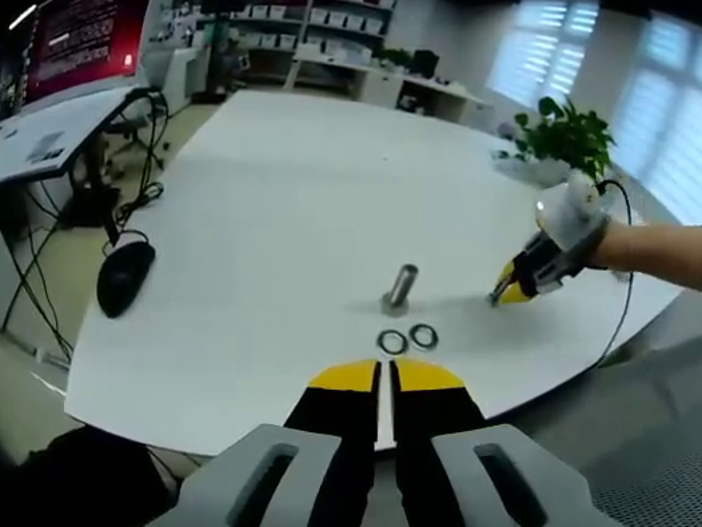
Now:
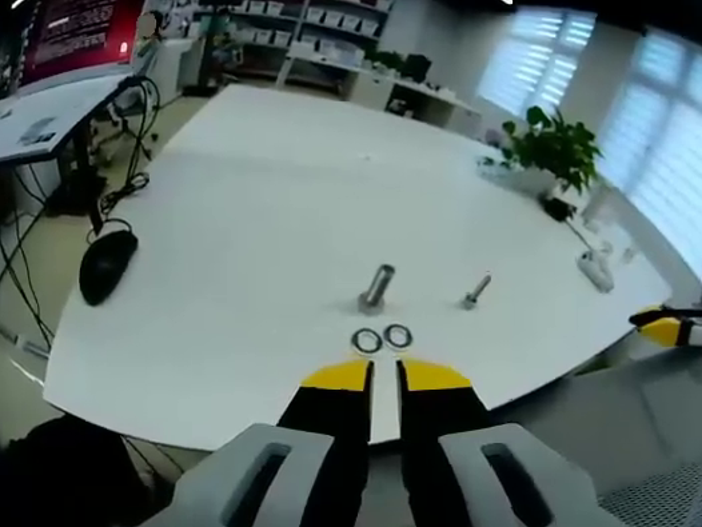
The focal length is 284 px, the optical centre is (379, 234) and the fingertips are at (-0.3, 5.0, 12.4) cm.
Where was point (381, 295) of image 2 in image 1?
[404, 296]
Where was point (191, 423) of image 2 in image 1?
[209, 428]
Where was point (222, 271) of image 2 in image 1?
[241, 278]
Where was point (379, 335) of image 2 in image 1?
[404, 336]
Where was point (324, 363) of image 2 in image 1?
[332, 363]
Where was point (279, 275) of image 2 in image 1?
[299, 279]
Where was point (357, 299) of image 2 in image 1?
[379, 300]
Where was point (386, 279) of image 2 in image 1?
[409, 279]
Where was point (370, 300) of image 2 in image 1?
[394, 301]
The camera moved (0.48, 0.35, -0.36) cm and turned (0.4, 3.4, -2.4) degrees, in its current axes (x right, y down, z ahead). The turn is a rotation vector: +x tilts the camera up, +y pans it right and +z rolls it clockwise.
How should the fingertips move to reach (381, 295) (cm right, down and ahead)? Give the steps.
Same point in image 1: (404, 296)
Lens distortion: small
Corrected for the turn = (404, 296) rotated by (-0.4, -3.4, 2.4) degrees = (384, 299)
Disparity in y = 299 − 295 = 4 px, too small to triangulate
Estimated depth ≈ 32.8 cm
Right of the camera = (x − centre x) × depth ÷ focal length = (381 − 379) × 32.8 ÷ 284 = 0.2 cm
Down from the camera = (y − centre y) × depth ÷ focal length = (295 − 234) × 32.8 ÷ 284 = 7.0 cm
Offset = (right, down, depth) − fingertips = (0.2, 7.0, 32.8) − (-0.3, 5.0, 12.4) = (0.5, 2.0, 20.4) cm
Between the fingers? no
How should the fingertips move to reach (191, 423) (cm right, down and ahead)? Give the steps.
Same point in image 1: (209, 428)
Lens distortion: too large to triangulate
Estimated depth ≈ 16.4 cm
Right of the camera ≈ -16.5 cm
Down from the camera ≈ 16.5 cm
Offset = (right, down, depth) − fingertips = (-16.5, 16.5, 16.4) − (-0.3, 5.0, 12.4) = (-16.2, 11.5, 4.0) cm
Between the fingers? no
